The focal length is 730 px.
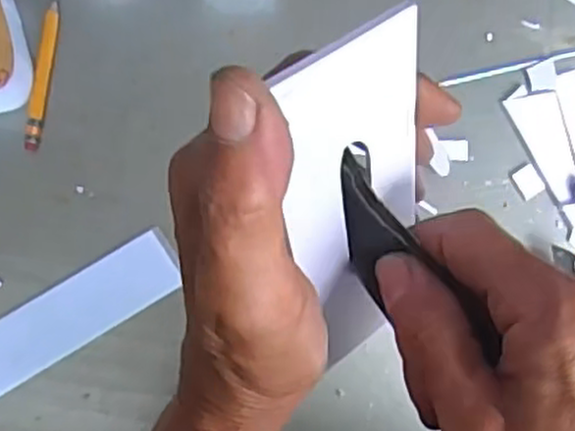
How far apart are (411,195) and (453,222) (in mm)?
31

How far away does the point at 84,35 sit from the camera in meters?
0.47

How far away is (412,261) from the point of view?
23.8 centimetres

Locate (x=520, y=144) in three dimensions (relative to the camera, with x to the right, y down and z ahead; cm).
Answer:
(15.4, -4.7, 47.8)

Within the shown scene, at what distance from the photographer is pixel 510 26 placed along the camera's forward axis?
485 mm

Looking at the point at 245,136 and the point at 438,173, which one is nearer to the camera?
the point at 245,136

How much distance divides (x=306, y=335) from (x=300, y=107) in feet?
0.22

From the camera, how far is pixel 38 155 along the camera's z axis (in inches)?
18.31

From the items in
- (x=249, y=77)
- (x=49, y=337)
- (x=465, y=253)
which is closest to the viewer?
(x=249, y=77)

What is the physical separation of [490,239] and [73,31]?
33.5 centimetres

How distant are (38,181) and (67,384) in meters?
0.12

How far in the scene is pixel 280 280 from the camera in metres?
0.20

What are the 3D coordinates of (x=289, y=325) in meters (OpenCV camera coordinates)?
(0.001, 0.032, 0.210)

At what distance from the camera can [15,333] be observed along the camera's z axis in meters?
0.46

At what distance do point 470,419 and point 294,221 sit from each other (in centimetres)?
7.9

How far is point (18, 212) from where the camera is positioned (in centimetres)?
46.2

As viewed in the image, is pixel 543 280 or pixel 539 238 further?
pixel 539 238

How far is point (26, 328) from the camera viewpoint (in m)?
0.46

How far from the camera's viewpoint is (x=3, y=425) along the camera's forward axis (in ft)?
1.48

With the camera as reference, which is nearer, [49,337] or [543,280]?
[543,280]

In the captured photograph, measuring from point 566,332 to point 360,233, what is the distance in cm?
8.2

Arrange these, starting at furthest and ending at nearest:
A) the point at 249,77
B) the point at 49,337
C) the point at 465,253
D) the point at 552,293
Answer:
the point at 49,337 > the point at 465,253 > the point at 552,293 > the point at 249,77

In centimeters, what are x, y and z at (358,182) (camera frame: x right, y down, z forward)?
(2.3, -1.1, 24.0)
